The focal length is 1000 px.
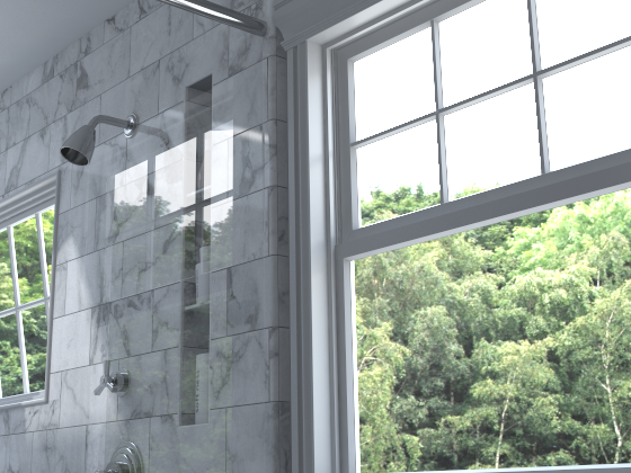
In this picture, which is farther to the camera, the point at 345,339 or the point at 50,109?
the point at 50,109

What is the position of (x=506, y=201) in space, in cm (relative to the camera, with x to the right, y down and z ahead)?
(36, -7, 186)

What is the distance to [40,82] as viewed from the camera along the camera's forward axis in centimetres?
655

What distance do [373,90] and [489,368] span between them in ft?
34.2

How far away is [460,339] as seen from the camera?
1435 centimetres

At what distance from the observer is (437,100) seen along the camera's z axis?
81.7 inches

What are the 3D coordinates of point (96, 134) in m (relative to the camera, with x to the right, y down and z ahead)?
(-1.37, -0.64, 6.24)

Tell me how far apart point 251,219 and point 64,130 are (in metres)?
1.37

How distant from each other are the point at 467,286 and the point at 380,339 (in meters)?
1.49

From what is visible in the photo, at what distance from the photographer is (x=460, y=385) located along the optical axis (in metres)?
14.1

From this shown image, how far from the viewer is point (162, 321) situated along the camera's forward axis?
550 centimetres

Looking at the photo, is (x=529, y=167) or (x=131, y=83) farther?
(x=529, y=167)

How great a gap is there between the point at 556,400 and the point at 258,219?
877cm

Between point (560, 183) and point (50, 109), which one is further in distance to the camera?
point (50, 109)

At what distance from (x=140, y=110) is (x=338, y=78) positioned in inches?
164

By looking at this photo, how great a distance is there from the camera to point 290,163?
7.44 feet

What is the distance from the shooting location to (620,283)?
13.9 m

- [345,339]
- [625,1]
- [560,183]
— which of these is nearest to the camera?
[560,183]

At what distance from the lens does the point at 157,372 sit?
5317mm

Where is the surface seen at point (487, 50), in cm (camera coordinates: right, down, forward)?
(66, -72, 383)

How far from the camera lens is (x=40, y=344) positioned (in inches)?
228

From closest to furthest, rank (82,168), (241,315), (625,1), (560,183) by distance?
1. (560,183)
2. (625,1)
3. (241,315)
4. (82,168)

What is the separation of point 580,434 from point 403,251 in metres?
3.68
